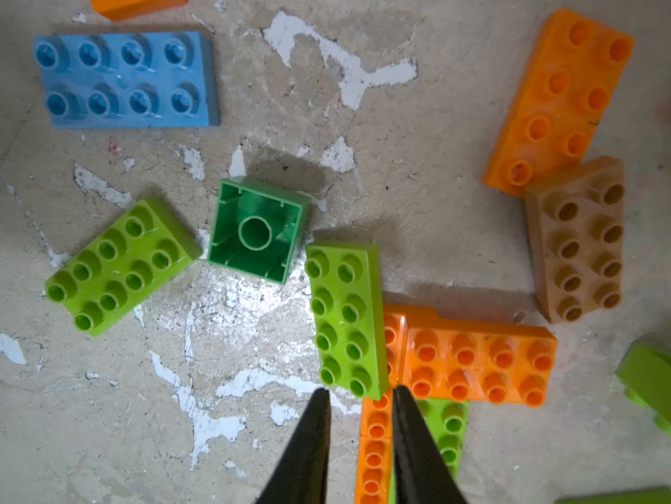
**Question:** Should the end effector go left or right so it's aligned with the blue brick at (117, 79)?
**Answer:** Looks like left.

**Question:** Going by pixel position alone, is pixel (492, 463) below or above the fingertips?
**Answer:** In the camera image, pixel (492, 463) is below the fingertips.

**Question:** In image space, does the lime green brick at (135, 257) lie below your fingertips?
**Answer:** No.

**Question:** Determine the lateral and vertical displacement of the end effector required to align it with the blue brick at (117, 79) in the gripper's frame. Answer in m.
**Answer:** Move the gripper 0.094 m left and 0.084 m up.

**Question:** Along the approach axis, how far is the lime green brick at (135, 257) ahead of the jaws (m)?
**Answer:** Something like 0.051 m.

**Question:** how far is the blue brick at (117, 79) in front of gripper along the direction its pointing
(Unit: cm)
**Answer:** Around 6.6 cm forward.

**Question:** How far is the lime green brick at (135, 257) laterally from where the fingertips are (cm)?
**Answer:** Something like 9.9 cm left.

